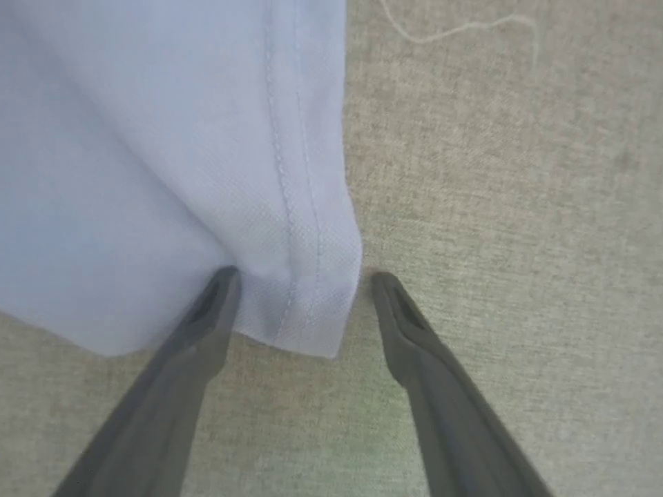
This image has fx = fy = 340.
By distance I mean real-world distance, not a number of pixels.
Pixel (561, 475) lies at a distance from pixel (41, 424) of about seventeen centimetres.
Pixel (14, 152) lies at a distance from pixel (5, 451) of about eight centimetres.
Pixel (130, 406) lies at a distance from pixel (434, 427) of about six centimetres.
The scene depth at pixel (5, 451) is eight centimetres.
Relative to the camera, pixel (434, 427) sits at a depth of seven centimetres.
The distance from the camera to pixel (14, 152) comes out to seven centimetres.
